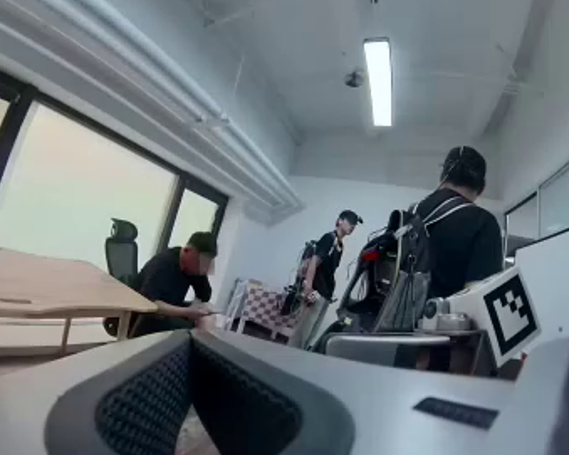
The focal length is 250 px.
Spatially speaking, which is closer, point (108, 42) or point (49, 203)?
point (108, 42)

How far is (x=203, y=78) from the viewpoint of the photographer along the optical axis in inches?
77.65

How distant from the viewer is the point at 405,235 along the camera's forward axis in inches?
36.46

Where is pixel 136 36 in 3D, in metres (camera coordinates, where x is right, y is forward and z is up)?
(-0.652, 0.894, 0.962)

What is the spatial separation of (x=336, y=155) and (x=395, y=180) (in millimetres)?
934

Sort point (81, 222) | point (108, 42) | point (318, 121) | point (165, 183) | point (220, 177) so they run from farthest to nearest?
point (318, 121) > point (220, 177) > point (165, 183) > point (81, 222) > point (108, 42)

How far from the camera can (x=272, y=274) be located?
3838 millimetres

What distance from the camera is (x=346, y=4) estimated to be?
1836 millimetres

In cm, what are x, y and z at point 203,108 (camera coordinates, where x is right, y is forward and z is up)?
(-50.6, 154.7, 81.7)

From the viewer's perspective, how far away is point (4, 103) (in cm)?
79.7

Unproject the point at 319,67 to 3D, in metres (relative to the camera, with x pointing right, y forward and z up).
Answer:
(0.504, 2.702, 1.787)

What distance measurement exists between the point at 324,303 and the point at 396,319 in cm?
184.2

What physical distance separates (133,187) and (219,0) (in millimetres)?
1976

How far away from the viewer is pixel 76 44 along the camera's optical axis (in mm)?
858

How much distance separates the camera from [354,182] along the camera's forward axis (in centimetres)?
381.6

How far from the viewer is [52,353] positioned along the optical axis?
115.6 centimetres

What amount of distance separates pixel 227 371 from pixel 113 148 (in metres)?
2.194

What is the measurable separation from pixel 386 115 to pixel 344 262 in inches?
75.61

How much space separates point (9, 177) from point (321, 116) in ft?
12.507

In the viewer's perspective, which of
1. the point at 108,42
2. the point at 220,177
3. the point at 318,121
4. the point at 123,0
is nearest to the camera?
the point at 108,42

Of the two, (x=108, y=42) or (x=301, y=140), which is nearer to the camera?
(x=108, y=42)

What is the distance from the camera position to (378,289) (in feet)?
3.352

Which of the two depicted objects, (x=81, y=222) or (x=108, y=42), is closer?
(x=108, y=42)
